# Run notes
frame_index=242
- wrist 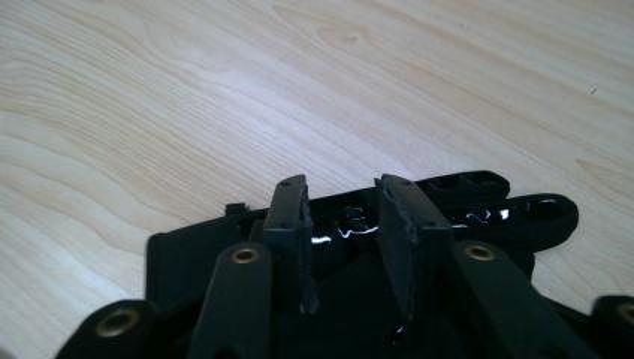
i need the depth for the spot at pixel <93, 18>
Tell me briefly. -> I'd estimate 241 millimetres.
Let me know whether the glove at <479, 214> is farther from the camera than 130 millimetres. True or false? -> true
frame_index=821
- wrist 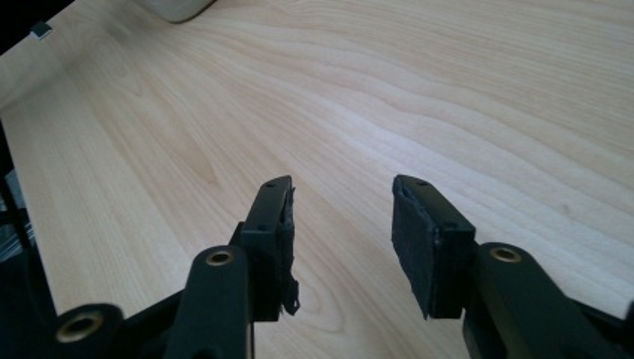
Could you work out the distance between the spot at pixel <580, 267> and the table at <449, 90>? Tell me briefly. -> About 109 millimetres apart.
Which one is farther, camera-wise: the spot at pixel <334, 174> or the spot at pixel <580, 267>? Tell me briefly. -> The spot at pixel <334, 174> is further away.
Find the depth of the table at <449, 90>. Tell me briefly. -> 188 millimetres, roughly.
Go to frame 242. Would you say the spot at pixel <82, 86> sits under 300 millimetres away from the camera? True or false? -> true
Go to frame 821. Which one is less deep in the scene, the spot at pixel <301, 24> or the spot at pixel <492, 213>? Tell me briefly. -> That would be the spot at pixel <492, 213>.
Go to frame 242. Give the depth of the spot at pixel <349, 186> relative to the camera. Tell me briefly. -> Estimated at 189 millimetres.
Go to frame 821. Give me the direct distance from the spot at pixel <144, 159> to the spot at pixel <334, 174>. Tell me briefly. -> Estimated: 149 millimetres.
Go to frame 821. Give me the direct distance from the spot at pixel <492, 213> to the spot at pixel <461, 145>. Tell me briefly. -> I'd say 39 millimetres.
